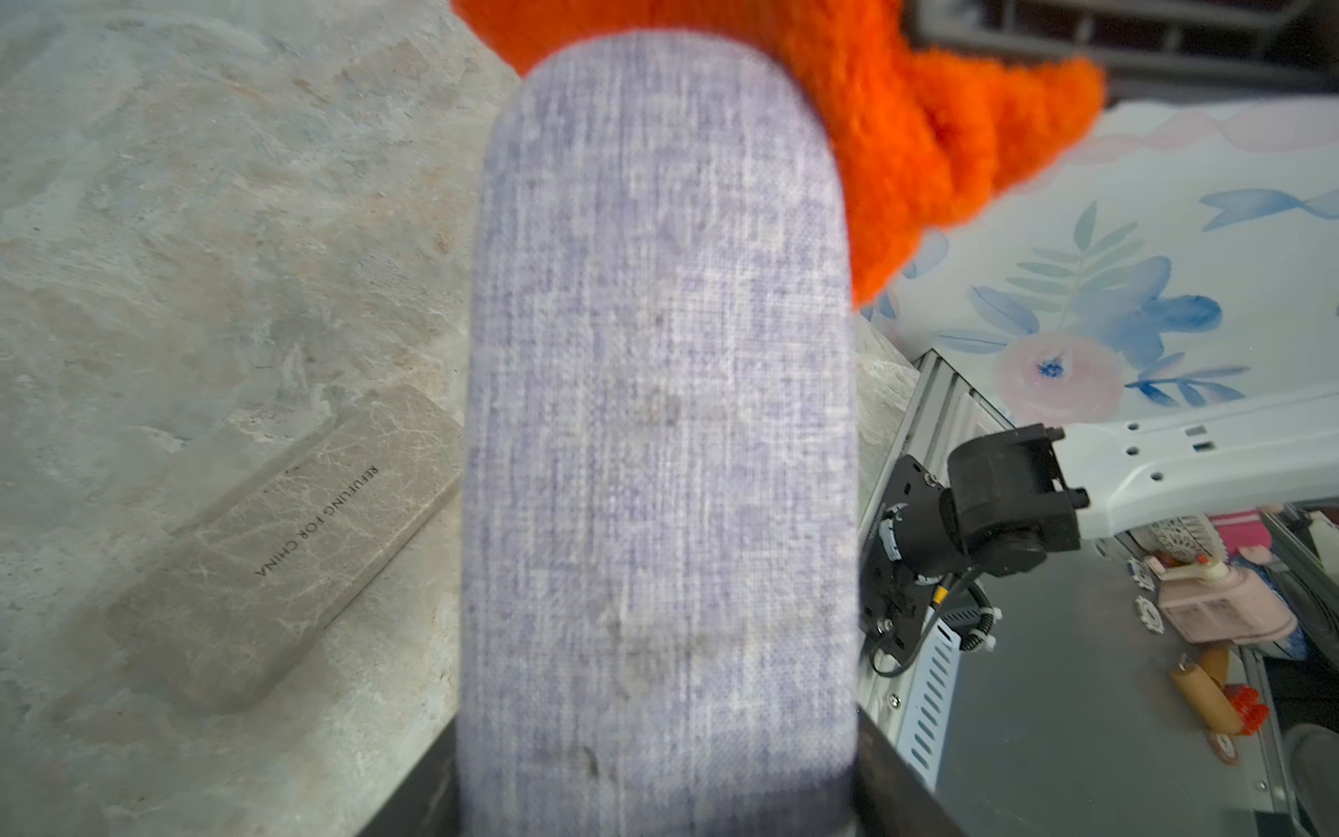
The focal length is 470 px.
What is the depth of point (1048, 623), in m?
0.484
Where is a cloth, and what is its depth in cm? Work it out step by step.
Location: (662, 635)
Opposite edges: (467, 431), (855, 441)
Span in pixels = √((855 - 467)² + (441 - 431)²) = 388 px
Real span ≈ 5.7 cm
Depth = focal length × real span / span in pixels = 470 × 5.7 / 388 = 6.9 cm
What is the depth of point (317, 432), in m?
0.283
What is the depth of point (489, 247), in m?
0.068
